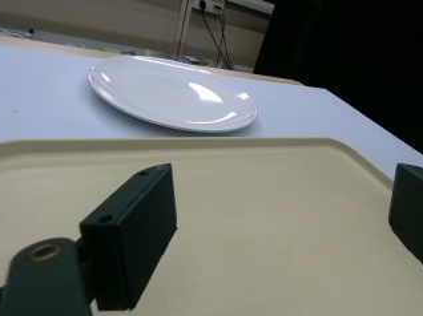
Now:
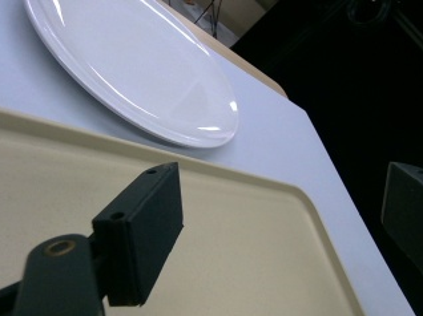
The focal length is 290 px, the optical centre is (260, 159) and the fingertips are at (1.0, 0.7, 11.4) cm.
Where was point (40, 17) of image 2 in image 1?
[95, 85]
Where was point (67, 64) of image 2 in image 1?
[117, 104]
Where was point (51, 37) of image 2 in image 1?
[104, 93]
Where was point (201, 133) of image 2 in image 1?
[227, 121]
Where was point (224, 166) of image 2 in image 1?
[254, 137]
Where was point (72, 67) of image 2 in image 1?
[121, 105]
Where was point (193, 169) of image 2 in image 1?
[227, 143]
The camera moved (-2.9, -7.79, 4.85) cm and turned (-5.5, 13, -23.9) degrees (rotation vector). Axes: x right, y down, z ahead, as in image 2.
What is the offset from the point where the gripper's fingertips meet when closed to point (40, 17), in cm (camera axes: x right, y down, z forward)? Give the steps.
Match in image 1: (95, 85)
Lens distortion: small
Corrected for the turn = (95, 85) rotated by (5.5, -13, 23.9) degrees = (49, -50)
Disparity in y = -50 - 17 = -67 px
Pixels from centre = -50 - 159 = -209 px
Depth = (focal length * move down - pixels from centre * move ahead) / disparity = (290 * (-7.79) - (-209) * 4.85) / (-67) = (-2259.1 - (-1013.65)) / (-67) = -1245.45 / (-67) = 18.6 cm
Right of the camera: about -14.3 cm
Down from the camera: about -9.3 cm
Offset = (right, down, depth) - fingertips = (-14.3, -9.3, 18.6) - (1.0, 0.7, 11.4) = (-15.3, -10.0, 7.2) cm
Would the fingertips close on that exact spot? no
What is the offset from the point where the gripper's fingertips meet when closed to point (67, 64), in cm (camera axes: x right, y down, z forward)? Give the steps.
Match in image 1: (117, 104)
Lens distortion: small
Corrected for the turn = (117, 104) rotated by (5.5, -13, 23.9) degrees = (68, -14)
Disparity in y = -14 - 64 = -78 px
Pixels from centre = -14 - 159 = -173 px
Depth = (focal length * move down - pixels from centre * move ahead) / disparity = (290 * (-7.79) - (-173) * 4.85) / (-78) = (-2259.1 - (-839.05)) / (-78) = -1420.05 / (-78) = 18.2 cm
Right of the camera: about -12.3 cm
Down from the camera: about -6.1 cm
Offset = (right, down, depth) - fingertips = (-12.3, -6.1, 18.2) - (1.0, 0.7, 11.4) = (-13.3, -6.8, 6.8) cm
Would the fingertips close on that exact spot? no
